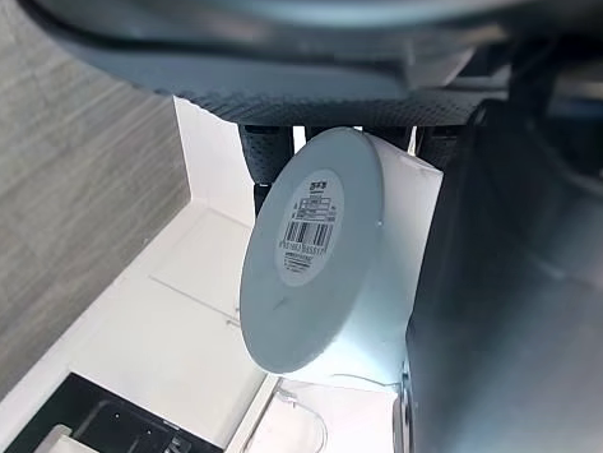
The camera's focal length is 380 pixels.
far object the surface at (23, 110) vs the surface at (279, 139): the surface at (23, 110)
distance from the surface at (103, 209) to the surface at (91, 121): 0.36 meters
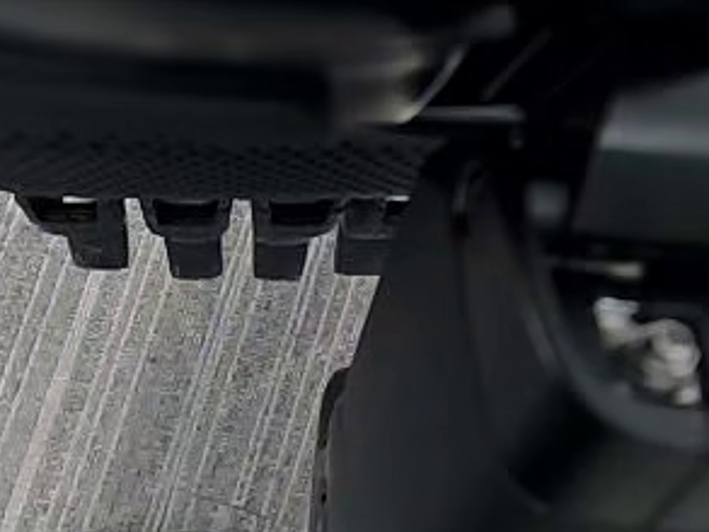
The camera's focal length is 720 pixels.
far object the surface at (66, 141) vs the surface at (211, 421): the surface at (211, 421)
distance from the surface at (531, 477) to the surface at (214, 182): 0.04 meters
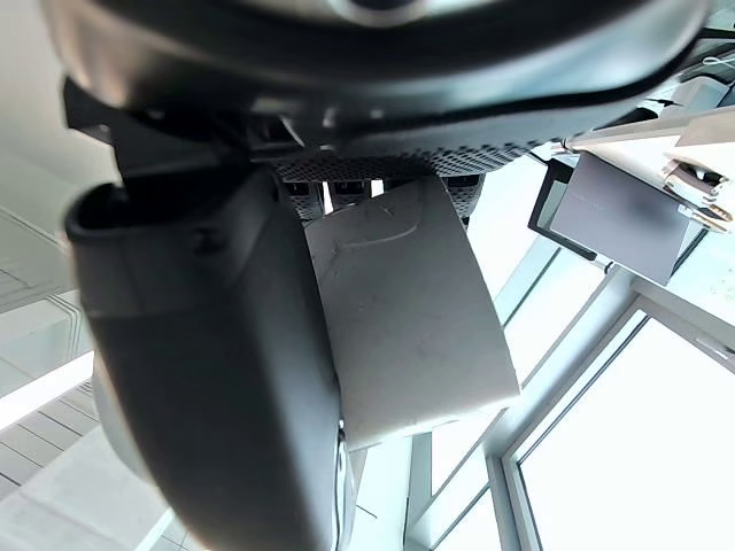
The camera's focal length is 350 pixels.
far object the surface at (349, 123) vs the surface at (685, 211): the surface at (685, 211)
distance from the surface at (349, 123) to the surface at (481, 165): 0.05 meters
